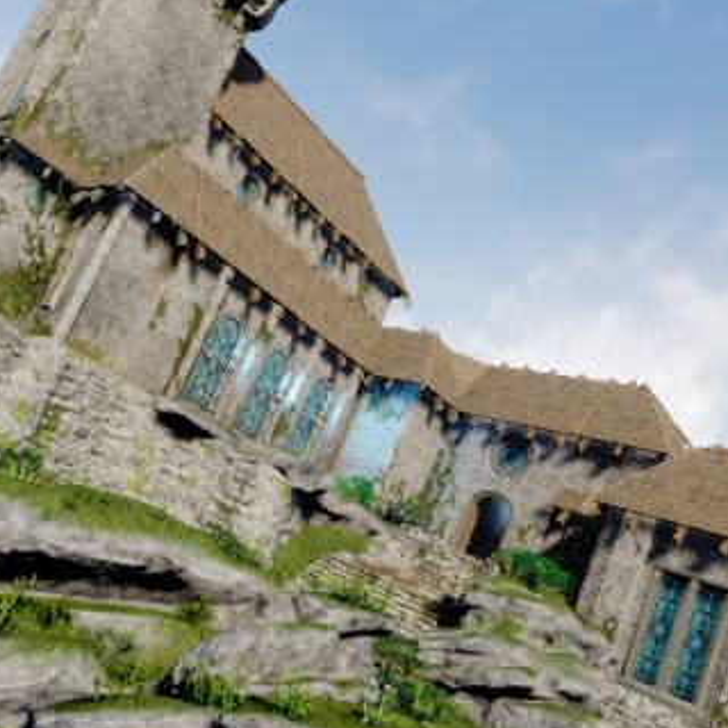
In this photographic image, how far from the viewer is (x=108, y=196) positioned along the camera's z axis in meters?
24.6

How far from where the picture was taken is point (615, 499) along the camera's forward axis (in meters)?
26.0

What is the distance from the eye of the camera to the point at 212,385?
91.3 feet

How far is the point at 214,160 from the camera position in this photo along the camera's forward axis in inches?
1174

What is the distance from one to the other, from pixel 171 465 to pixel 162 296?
6.06m

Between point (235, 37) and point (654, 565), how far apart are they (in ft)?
82.5

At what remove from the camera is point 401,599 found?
75.7 ft

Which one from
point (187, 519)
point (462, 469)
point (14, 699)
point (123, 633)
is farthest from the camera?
point (462, 469)

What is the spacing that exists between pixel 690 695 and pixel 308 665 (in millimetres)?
15702

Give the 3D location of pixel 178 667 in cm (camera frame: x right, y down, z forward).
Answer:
(-292, 471, 1088)

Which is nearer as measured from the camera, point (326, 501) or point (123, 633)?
point (123, 633)

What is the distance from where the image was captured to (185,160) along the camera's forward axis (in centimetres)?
2709

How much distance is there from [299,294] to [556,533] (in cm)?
1394

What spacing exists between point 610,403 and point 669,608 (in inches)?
389

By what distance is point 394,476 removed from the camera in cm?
3234

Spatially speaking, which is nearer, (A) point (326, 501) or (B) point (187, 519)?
(B) point (187, 519)

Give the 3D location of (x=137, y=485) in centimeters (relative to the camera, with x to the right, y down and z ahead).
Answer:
(-777, 412, 2368)

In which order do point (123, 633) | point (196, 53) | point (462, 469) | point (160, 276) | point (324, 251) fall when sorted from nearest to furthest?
point (123, 633) < point (160, 276) < point (196, 53) < point (462, 469) < point (324, 251)

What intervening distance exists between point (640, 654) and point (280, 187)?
22.7 meters

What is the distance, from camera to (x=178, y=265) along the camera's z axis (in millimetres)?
25787

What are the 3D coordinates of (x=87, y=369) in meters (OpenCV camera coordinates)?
(-9.24, 0.17, 22.91)

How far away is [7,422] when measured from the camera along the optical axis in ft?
66.4

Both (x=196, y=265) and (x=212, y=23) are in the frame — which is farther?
(x=212, y=23)
